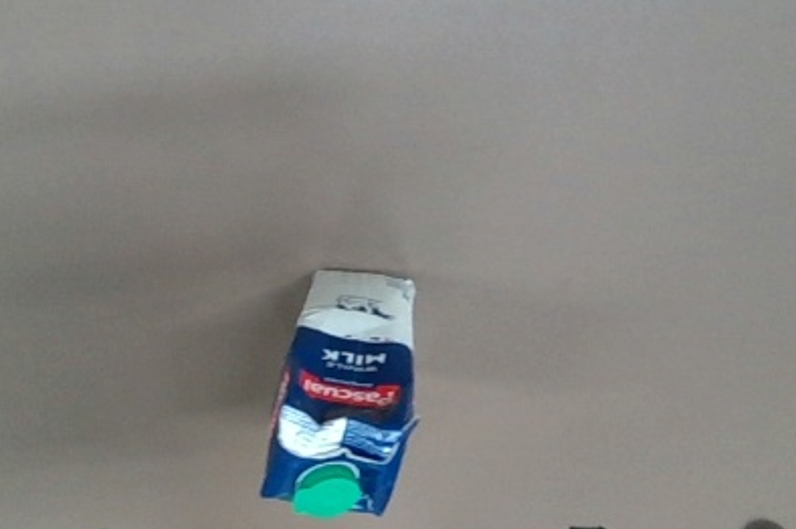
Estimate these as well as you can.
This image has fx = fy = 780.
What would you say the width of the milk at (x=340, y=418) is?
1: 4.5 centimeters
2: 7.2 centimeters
2
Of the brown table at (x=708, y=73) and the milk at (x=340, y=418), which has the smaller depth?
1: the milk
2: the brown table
1
